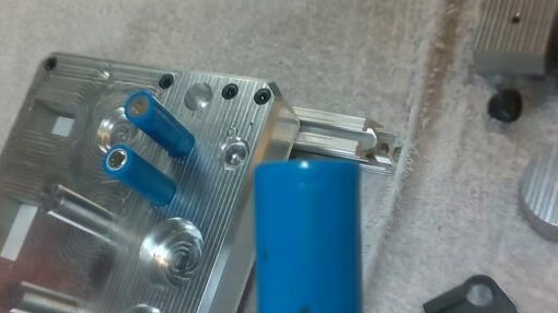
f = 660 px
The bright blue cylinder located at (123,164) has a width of 0.6 in.
